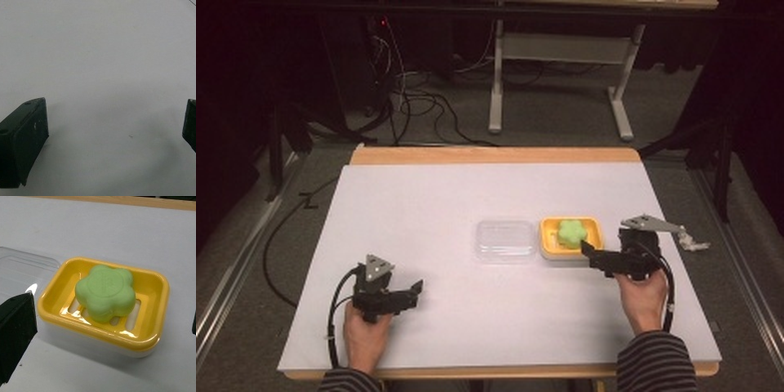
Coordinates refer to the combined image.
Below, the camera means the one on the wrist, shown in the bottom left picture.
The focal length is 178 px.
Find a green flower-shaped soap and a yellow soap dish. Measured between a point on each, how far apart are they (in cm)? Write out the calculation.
Green flower-shaped soap: pixel (105, 292), depth ≈ 17.5 cm
Yellow soap dish: pixel (156, 314), depth ≈ 17.1 cm
Difference in the image plane ≈ 5.3 cm
Depth difference = 17.5 - 17.1 = 0.4 cm
Straight-line distance = √(difference in the image plane² + depth difference²) = √(5.3² + 0.4²) = 5.3 cm
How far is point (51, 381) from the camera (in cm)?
17.6
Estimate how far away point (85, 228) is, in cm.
32.4
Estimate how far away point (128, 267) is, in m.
0.20
